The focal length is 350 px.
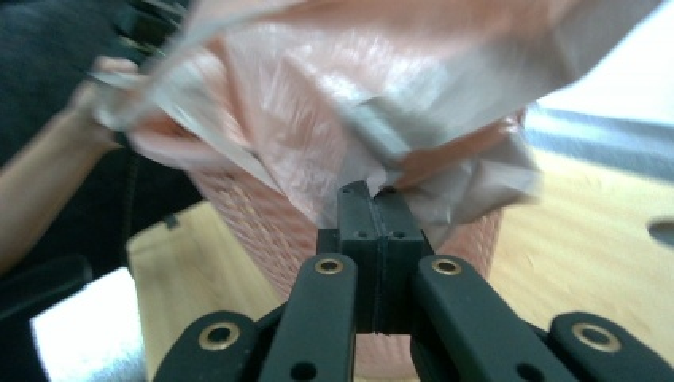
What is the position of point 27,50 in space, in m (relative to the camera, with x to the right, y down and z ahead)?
(-0.830, -0.381, 0.926)

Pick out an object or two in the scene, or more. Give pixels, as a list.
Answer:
- basket [272,231]
- blurred bag [350,104]

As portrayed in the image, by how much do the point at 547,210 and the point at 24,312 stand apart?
2.101 feet

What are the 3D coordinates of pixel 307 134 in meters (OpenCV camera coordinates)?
(-0.010, -0.021, 0.126)

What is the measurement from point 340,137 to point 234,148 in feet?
0.161

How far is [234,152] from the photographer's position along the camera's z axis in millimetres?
139

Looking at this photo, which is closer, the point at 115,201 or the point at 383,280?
the point at 383,280

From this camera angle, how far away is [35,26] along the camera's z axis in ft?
3.019

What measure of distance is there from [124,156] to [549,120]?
1.939m

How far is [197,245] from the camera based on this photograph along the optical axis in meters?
0.533

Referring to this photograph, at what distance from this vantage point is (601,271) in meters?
0.336

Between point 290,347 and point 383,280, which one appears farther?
point 383,280

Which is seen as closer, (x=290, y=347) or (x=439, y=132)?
(x=290, y=347)

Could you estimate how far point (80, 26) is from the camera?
97.1cm

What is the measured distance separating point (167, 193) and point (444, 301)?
52.73 inches

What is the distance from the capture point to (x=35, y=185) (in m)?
0.394

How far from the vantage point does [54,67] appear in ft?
3.176

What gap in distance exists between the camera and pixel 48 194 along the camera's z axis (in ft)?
1.325
